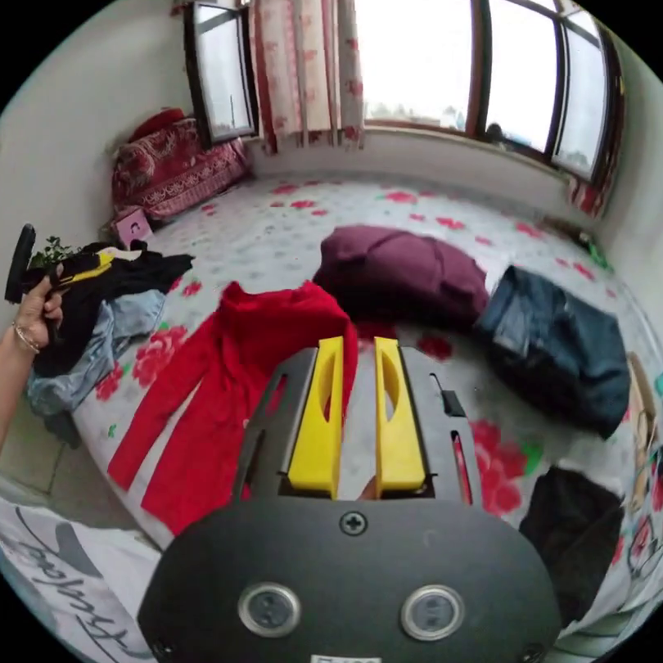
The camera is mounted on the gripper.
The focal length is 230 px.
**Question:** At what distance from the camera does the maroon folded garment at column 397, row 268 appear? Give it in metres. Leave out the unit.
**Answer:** 0.58

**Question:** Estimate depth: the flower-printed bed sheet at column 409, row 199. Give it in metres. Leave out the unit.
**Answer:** 1.37

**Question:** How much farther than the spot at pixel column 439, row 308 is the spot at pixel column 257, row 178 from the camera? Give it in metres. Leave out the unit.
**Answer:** 1.44

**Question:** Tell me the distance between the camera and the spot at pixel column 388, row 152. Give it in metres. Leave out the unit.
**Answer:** 1.54

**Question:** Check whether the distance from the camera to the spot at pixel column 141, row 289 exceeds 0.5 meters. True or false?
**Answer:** true

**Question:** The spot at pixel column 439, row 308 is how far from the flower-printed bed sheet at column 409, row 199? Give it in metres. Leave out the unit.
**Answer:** 1.20

